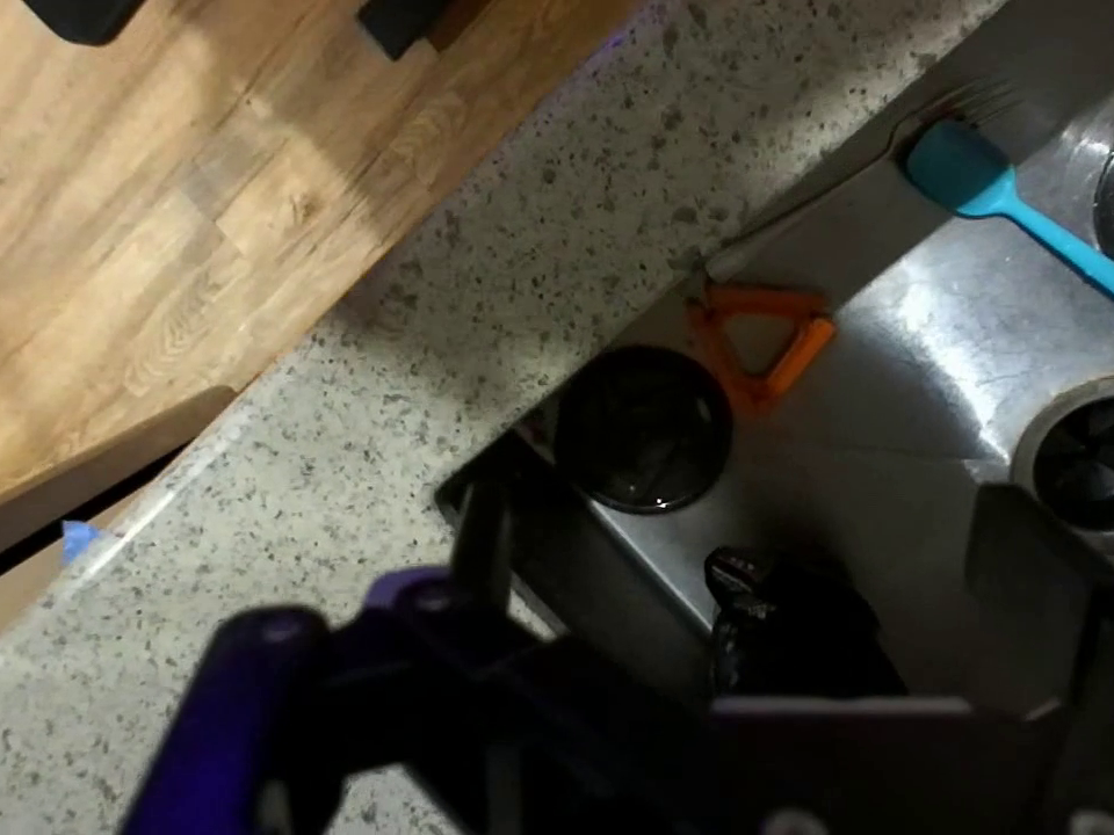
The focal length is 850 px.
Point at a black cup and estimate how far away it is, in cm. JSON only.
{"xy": [804, 633], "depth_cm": 42.4}
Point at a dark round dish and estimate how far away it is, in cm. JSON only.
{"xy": [645, 428], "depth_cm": 52.7}
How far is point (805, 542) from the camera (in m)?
0.550
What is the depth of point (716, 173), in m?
0.337
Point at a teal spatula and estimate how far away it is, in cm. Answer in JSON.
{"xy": [1035, 226], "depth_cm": 47.4}
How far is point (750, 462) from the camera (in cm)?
53.7
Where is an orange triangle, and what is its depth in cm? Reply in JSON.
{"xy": [762, 338], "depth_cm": 51.1}
